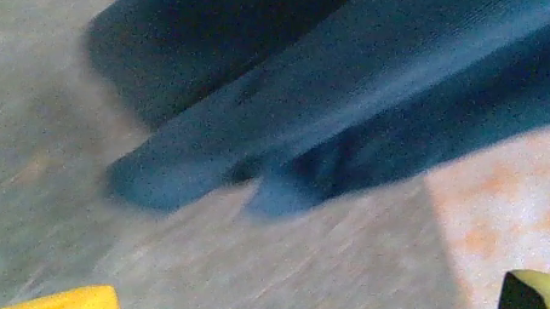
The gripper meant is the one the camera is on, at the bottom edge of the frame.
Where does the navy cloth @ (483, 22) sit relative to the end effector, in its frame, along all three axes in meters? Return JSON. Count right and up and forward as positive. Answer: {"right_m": 0.04, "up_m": 0.04, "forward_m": 0.05}
